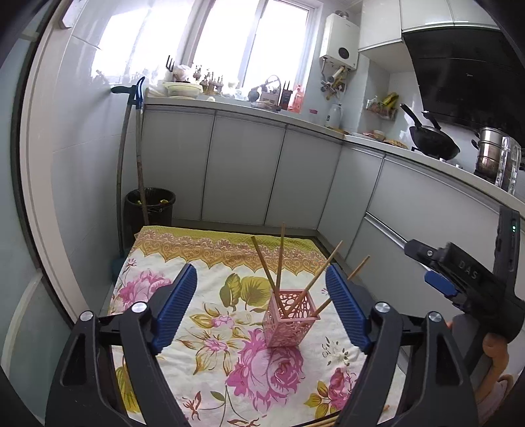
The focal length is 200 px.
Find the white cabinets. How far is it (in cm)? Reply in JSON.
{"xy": [243, 171], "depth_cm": 113.1}
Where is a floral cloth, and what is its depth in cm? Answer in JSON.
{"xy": [210, 328], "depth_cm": 34.3}
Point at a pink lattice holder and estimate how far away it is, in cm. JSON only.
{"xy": [289, 324], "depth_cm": 30.2}
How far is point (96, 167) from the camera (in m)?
0.50
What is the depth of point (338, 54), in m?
1.23
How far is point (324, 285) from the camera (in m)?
0.54
